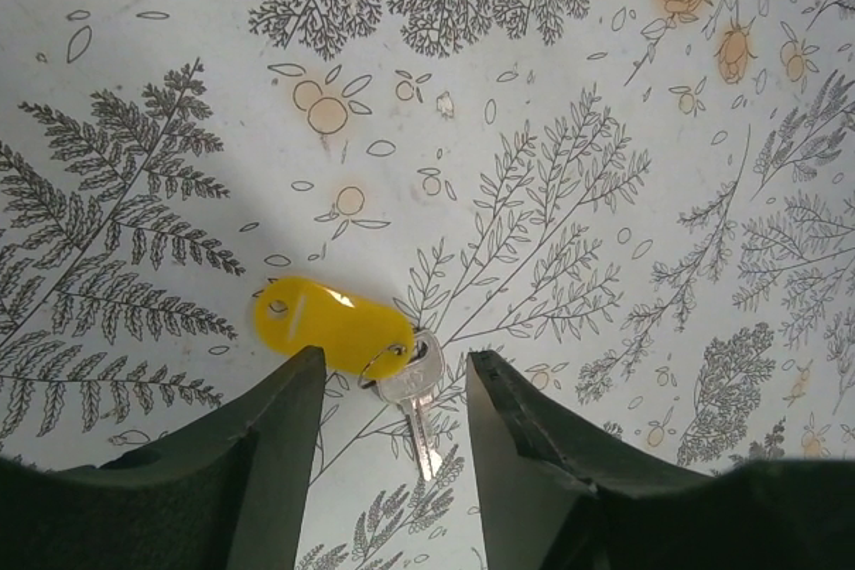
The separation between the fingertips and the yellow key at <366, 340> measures 1.6 centimetres.
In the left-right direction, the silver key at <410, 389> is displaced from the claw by 0.5 centimetres right.
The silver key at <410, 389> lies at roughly 17.5 centimetres from the camera.
